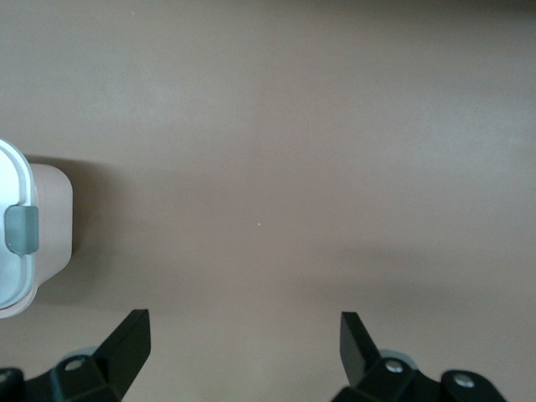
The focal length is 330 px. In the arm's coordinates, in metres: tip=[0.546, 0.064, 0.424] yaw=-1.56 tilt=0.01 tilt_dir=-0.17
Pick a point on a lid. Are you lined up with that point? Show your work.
Lid: pixel (19, 219)
Going straight down, the gripper lands at: (261, 210)
Offset right in the picture ≈ -0.312 m
Offset up in the picture ≈ 0.015 m (measured parallel to the ground, though from here the point appears below the landing spot)
Picture right, in the arm's axes = (cos(yaw), sin(yaw)) = (cos(-1.56), sin(-1.56)) = (0.011, -1.000)
Picture up, in the arm's axes = (-sin(yaw), cos(yaw)) = (1.000, 0.011)
Move = offset right × picture right + offset up × picture up = -0.312 × (0.011, -1.000) + 0.015 × (1.000, 0.011) = (0.012, 0.312) m
Goal = tip + move = (0.546, 0.064) + (0.012, 0.312) = (0.558, 0.376) m
Distance to move = √(0.012² + 0.312²) = 0.312 m
Lined up (within 0.02 m)? 0.312 ≥ 0.02, so no
